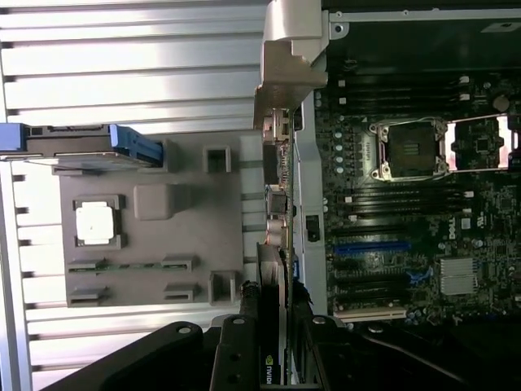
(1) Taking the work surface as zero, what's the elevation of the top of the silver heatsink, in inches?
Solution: 0.8 inches
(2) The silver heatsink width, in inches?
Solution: 1.8 inches
